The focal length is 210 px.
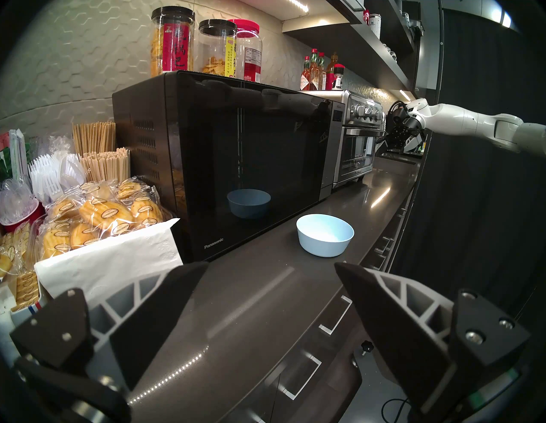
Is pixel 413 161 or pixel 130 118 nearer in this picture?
pixel 130 118

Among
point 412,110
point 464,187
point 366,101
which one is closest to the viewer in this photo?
point 412,110

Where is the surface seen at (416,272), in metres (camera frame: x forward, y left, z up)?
(1.144, -0.851, -0.360)

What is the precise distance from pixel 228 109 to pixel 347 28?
0.746 metres

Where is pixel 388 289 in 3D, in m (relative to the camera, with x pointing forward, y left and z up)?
(0.075, -0.044, -0.030)

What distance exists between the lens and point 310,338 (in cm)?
29.2

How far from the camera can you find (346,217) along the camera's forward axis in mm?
588

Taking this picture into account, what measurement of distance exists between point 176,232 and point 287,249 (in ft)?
0.716

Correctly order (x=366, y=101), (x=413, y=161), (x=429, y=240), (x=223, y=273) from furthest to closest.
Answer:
1. (x=413, y=161)
2. (x=429, y=240)
3. (x=366, y=101)
4. (x=223, y=273)

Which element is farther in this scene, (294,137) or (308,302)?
(294,137)

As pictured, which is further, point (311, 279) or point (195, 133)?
point (311, 279)

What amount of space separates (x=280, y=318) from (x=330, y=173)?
483 mm

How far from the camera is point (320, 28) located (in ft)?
2.347

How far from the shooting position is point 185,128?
25.9 cm

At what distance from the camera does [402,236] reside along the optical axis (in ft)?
3.812

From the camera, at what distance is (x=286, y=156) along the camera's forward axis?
44.9cm

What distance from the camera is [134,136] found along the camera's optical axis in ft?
1.210

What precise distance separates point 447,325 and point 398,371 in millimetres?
24

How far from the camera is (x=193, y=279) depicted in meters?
0.102

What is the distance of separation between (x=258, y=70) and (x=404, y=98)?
2.613 metres

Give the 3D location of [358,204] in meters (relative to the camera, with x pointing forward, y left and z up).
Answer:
(0.687, -0.286, 0.023)

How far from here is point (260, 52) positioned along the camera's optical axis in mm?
593

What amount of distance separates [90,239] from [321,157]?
21.08 inches
